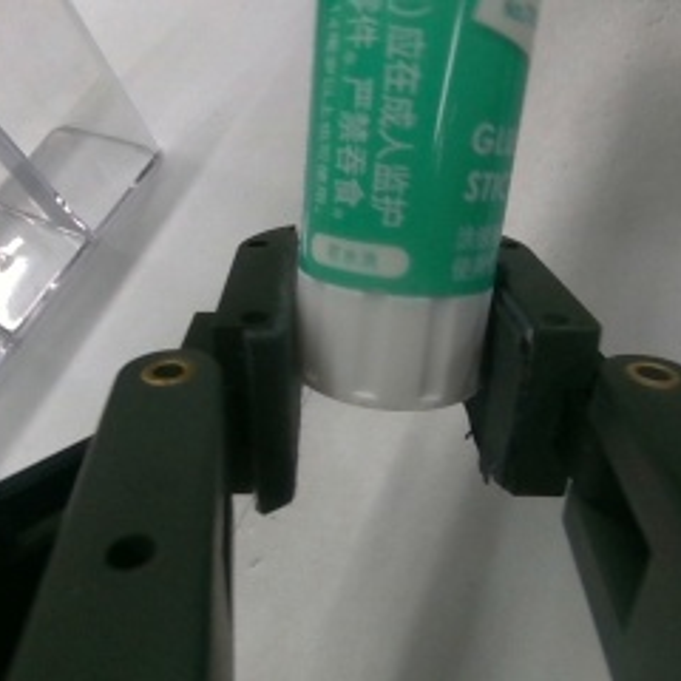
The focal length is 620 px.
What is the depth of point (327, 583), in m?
0.13
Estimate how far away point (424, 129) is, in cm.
8.0
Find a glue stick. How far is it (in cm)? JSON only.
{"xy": [421, 61], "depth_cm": 7.7}
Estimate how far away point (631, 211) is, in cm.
16.1
